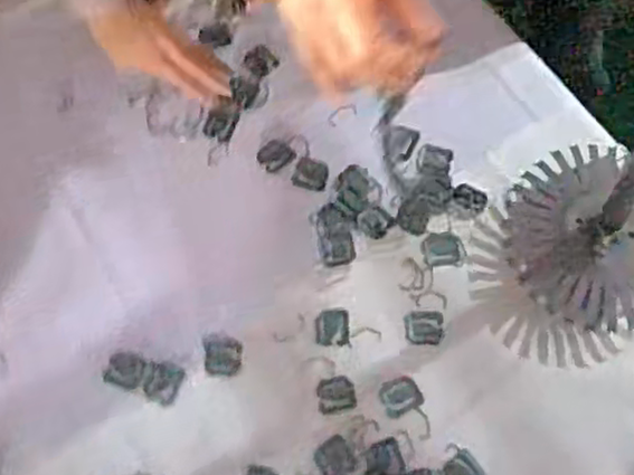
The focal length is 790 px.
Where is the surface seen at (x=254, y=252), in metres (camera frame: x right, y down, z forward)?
(-0.068, 0.014, 0.888)

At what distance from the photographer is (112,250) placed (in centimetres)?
89.0

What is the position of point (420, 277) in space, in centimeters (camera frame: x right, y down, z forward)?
(11.6, 4.3, 86.5)

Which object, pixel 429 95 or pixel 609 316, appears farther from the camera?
pixel 429 95

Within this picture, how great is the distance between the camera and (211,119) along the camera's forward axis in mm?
936

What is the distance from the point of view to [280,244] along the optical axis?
0.889 metres

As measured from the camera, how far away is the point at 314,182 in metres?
0.912

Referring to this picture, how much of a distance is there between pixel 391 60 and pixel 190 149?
0.534m

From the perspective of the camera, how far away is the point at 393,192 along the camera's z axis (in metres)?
0.893

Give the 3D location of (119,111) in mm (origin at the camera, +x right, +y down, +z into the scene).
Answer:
(-228, -149, 933)

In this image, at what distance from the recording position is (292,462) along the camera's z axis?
0.825 metres

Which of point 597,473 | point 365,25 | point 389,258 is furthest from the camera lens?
point 389,258

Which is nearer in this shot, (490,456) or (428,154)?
(490,456)

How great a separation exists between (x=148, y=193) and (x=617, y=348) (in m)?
0.544

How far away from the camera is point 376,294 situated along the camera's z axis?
0.863 metres

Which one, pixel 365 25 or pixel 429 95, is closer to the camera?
pixel 365 25

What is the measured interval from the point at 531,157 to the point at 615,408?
0.919 feet

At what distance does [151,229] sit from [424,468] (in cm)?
39.1

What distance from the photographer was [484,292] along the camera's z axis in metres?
0.851

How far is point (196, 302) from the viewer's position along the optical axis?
87.1 cm

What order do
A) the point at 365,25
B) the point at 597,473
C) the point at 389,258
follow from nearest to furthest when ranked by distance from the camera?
the point at 365,25 < the point at 597,473 < the point at 389,258

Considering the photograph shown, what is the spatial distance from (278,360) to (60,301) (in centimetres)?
24.3

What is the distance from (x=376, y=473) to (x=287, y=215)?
29.2 centimetres
